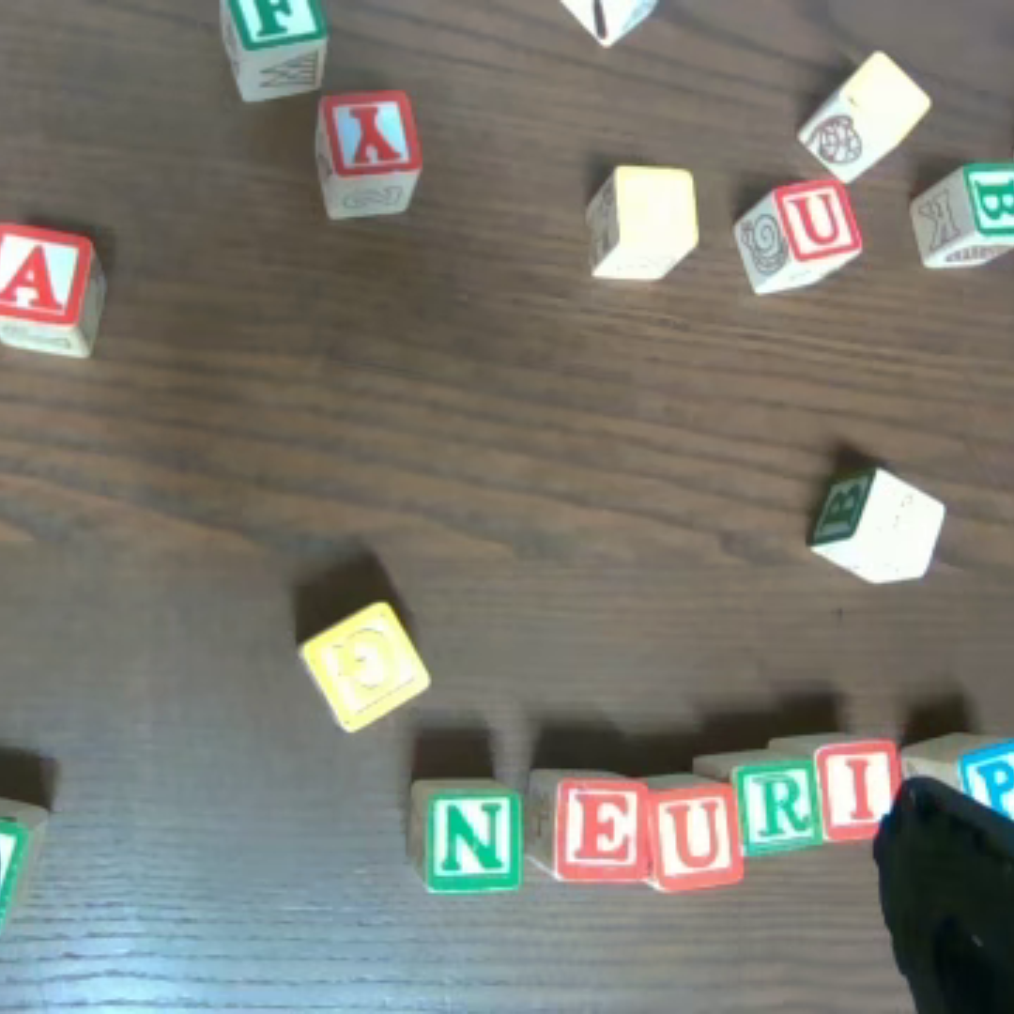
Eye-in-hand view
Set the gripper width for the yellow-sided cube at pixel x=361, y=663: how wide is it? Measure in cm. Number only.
3.0

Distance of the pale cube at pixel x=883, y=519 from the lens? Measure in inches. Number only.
12.6

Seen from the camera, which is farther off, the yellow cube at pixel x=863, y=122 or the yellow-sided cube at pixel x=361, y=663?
yellow cube

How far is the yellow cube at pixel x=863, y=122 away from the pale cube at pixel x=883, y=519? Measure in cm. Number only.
15.5

